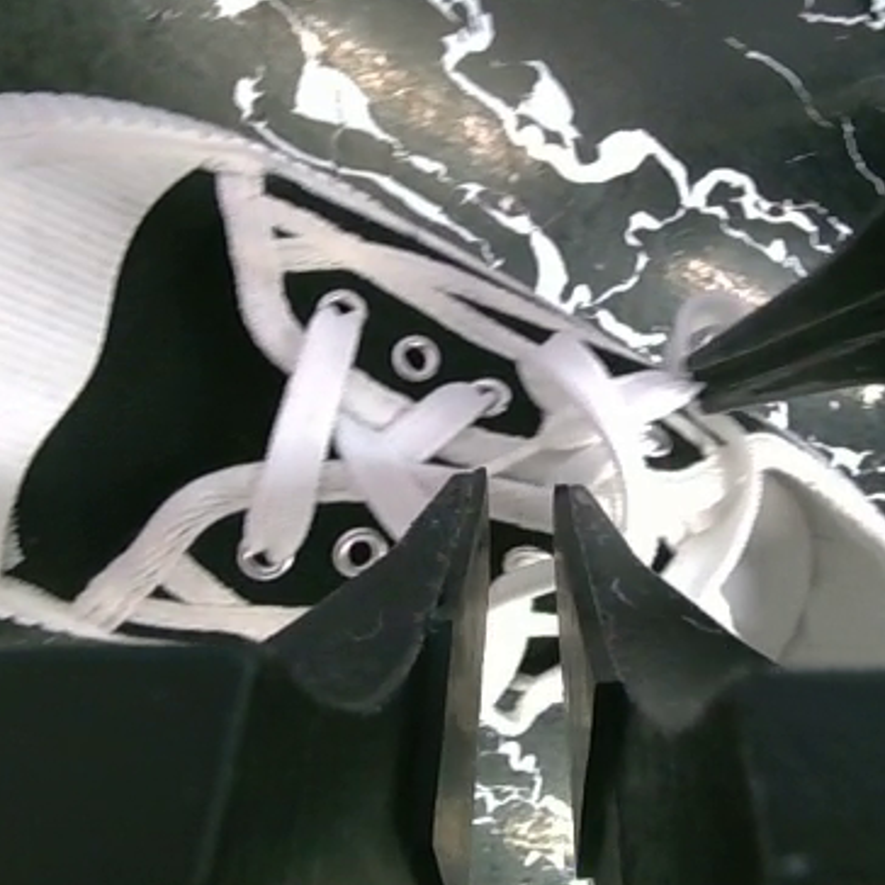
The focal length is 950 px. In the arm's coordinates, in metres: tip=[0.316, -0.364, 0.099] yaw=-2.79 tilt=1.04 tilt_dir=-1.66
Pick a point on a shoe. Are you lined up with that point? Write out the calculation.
Shoe: at (110, 373)
Going straight down, the gripper lands at: (316, 472)
Offset right in the image ~ -0.053 m
Offset up in the image ~ 0.021 m
Image right, in the arm's axes = (cos(yaw), sin(yaw)) = (cos(-2.79), sin(-2.79)) = (-0.939, -0.344)
Image up, in the arm's axes = (-sin(yaw), cos(yaw)) = (0.344, -0.939)
Move = offset right * image right + offset up * image up = -0.053 * (-0.939, -0.344) + 0.021 * (0.344, -0.939) = (0.057, -0.001) m
Goal = tip + move = (0.316, -0.364) + (0.057, -0.001) = (0.373, -0.365) m
Distance to move = sqrt(0.057**2 + (-0.001)**2) = 0.057 m
Lined up (within 0.02 m)? 0.057 >= 0.02, so no
